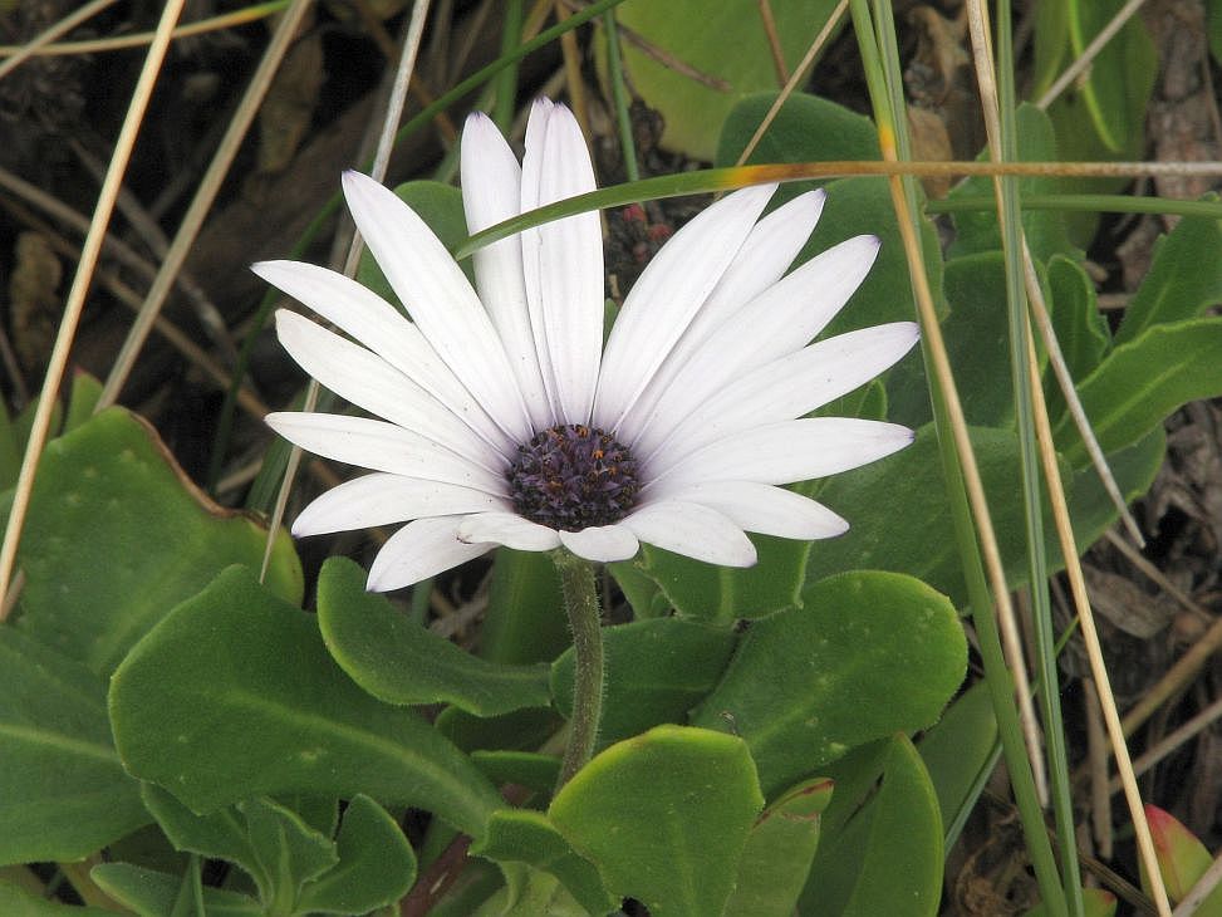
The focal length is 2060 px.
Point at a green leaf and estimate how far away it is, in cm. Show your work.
Pixel: (273, 715)
Opposite edges: (126, 662), (499, 798)
Span in the image = √((499 - 126)² + (798 - 662)²) = 397 px
True span ≈ 3.7 cm
Distance from the camera = focal length × true span / span in the image = 2060 × 3.7 / 397 = 19.2 cm
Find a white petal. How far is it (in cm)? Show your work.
Pixel: (564, 261)
Opposite edges: (549, 103), (574, 422)
Span in the image = √((574 - 549)² + (422 - 103)²) = 320 px
True span ≈ 3.0 cm
Distance from the camera = focal length × true span / span in the image = 2060 × 3.0 / 320 = 19.3 cm
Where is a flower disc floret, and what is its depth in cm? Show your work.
Pixel: (573, 479)
Opposite edges: (509, 476), (637, 480)
Span in the image = √((637 - 509)² + (480 - 476)²) = 128 px
True span ≈ 1.2 cm
Distance from the camera = focal length × true span / span in the image = 2060 × 1.2 / 128 = 19.3 cm
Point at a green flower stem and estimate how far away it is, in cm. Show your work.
Pixel: (584, 661)
Opposite edges: (579, 558), (582, 766)
Span in the image = √((582 - 579)² + (766 - 558)²) = 208 px
True span ≈ 1.8 cm
Distance from the camera = focal length × true span / span in the image = 2060 × 1.8 / 208 = 17.8 cm
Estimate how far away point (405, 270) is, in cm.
18.6
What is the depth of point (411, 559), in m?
0.163
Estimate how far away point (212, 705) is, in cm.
18.9
